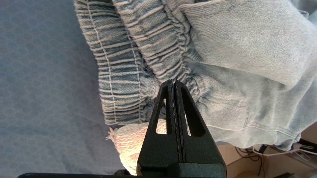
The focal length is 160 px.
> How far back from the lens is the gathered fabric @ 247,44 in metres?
About 0.124 metres.
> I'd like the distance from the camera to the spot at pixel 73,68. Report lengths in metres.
About 0.166 metres.
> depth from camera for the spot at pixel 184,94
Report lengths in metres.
About 0.109 metres.
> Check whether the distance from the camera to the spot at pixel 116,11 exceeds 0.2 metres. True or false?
False.
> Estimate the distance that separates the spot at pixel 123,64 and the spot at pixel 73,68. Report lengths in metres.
About 0.070 metres.
